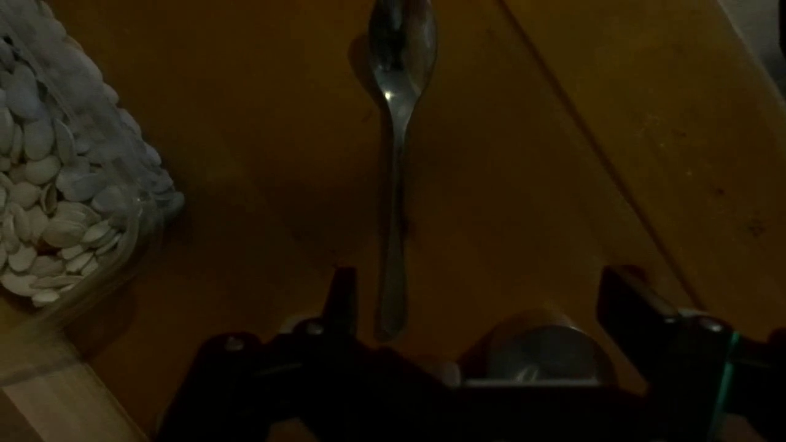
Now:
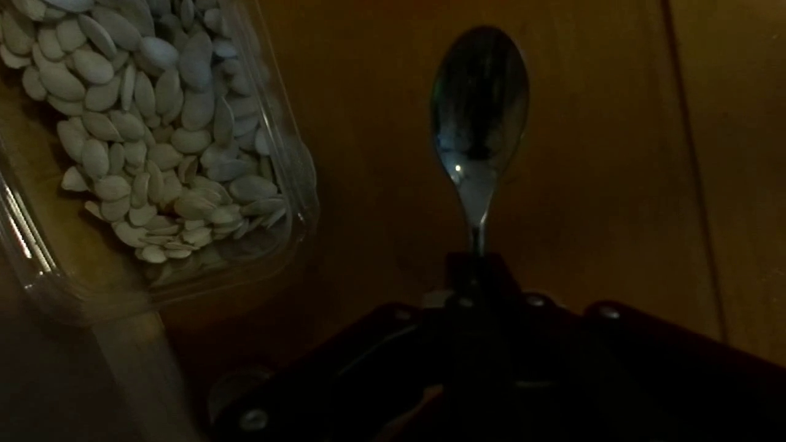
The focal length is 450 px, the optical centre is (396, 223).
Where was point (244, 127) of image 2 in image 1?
[87, 142]
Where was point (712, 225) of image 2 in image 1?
[570, 90]
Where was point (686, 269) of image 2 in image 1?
[565, 142]
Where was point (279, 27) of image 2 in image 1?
[108, 49]
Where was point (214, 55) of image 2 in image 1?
[38, 83]
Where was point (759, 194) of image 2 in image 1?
[601, 45]
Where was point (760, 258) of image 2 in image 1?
[631, 106]
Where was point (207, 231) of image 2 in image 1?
[88, 255]
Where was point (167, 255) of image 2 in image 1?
[58, 292]
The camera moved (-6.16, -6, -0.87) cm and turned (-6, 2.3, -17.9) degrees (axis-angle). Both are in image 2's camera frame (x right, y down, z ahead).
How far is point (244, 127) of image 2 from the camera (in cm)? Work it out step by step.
In image 1: (87, 142)
Lens distortion: small
With the camera's turn undone = (87, 142) rotated by (6, -2.3, 17.9) degrees = (98, -11)
Parallax in x = 98 − 244 = -146 px
Pixels from centre = 98 − 396 = -298 px
Depth = (focal length × move right − pixels from centre × move ahead) / parallax = (450 × (-6.16) − (-298) × (-0.87)) / (-146) = (-2772 − 259.26) / (-146) = -3031.26 / (-146) = 20.8 cm
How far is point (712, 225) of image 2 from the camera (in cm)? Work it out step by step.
In image 1: (570, 90)
Lens distortion: small
With the camera's turn undone = (570, 90) rotated by (6, -2.3, 17.9) degrees = (595, 99)
Parallax in y = 99 − 225 = -126 px
Pixels from centre = 99 − 223 = -124 px
Depth = (focal length × move down − pixels from centre × move ahead) / parallax = (450 × (-6) − (-124) × (-0.87)) / (-126) = (-2700 − 107.88) / (-126) = -2807.88 / (-126) = 22.3 cm
